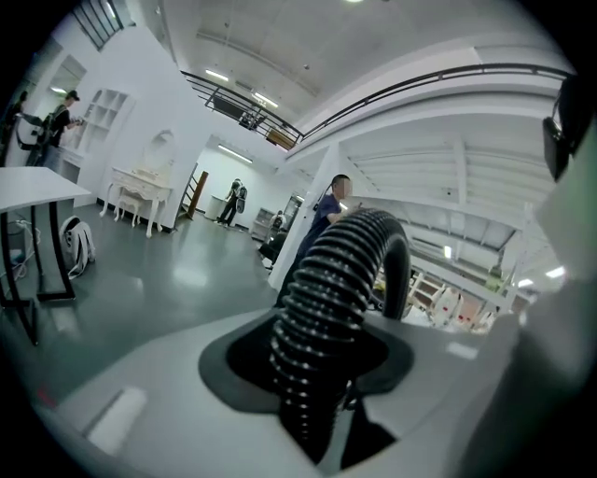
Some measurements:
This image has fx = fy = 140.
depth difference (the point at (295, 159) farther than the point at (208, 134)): 144 cm
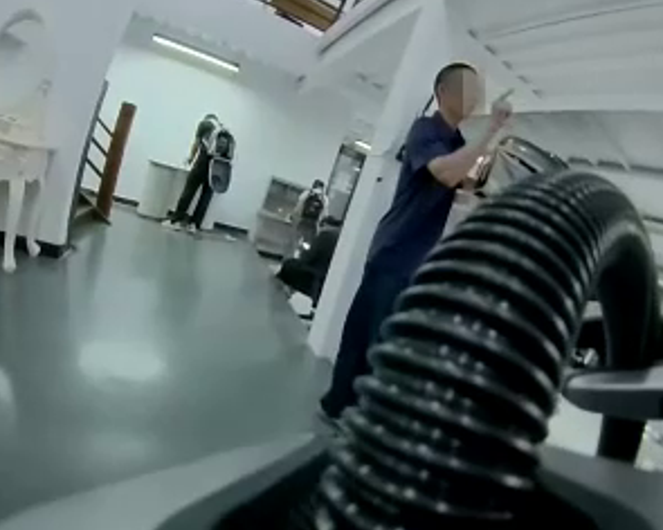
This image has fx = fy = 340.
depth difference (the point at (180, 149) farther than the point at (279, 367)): 271 cm
